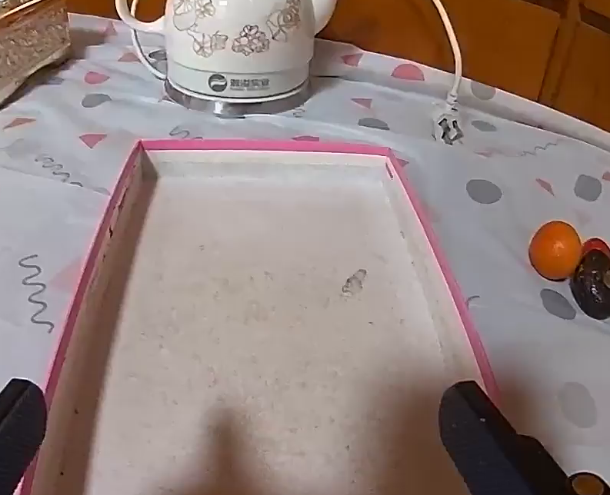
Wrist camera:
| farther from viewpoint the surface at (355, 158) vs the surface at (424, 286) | the surface at (355, 158) |
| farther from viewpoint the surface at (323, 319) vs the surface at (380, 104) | the surface at (380, 104) |
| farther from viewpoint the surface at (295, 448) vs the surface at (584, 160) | the surface at (584, 160) |
